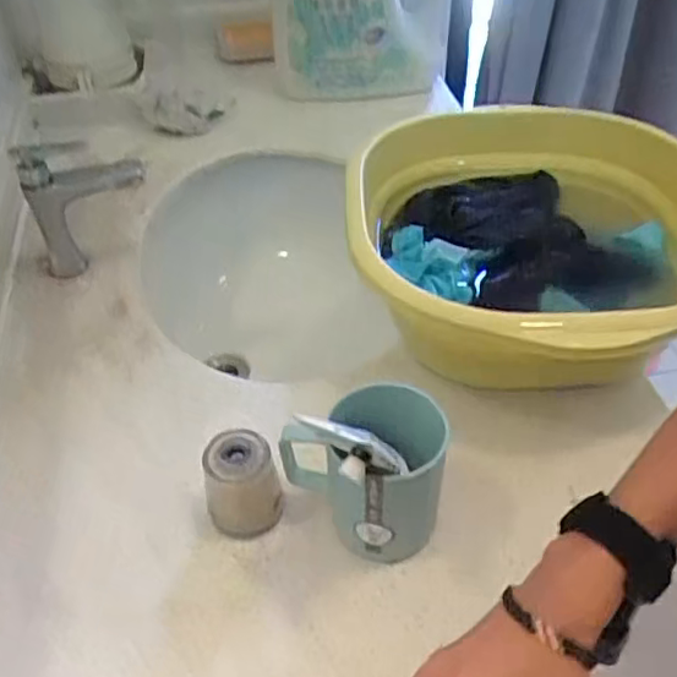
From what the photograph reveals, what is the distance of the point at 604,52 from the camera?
4.740 ft

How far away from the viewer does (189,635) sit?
47.7 cm

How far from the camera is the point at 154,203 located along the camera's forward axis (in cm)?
87.0

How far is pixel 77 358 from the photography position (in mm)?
675

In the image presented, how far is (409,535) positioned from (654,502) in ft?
0.636

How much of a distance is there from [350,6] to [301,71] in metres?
0.123

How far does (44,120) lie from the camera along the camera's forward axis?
37.58 inches

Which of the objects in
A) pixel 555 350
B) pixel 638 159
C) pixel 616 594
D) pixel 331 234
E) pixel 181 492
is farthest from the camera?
pixel 331 234

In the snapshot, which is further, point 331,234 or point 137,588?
point 331,234

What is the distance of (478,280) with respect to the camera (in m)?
0.628

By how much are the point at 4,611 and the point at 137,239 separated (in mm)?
469

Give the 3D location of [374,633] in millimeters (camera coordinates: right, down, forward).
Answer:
(24, 197, 479)

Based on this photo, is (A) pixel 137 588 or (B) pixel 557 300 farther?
(B) pixel 557 300

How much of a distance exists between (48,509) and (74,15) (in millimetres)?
678

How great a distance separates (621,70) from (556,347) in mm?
1272

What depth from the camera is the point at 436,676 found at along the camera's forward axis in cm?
36.4

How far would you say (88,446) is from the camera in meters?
0.616

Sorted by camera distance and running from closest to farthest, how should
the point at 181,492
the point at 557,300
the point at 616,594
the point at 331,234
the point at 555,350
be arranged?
the point at 616,594
the point at 555,350
the point at 181,492
the point at 557,300
the point at 331,234

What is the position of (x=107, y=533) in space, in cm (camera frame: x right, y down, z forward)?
(-17.7, 14.9, 55.4)

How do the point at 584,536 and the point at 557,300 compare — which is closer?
the point at 584,536

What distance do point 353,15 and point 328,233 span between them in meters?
0.296

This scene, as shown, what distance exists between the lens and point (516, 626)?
364 mm

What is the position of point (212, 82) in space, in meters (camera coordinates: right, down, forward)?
(-0.182, -0.369, 1.048)
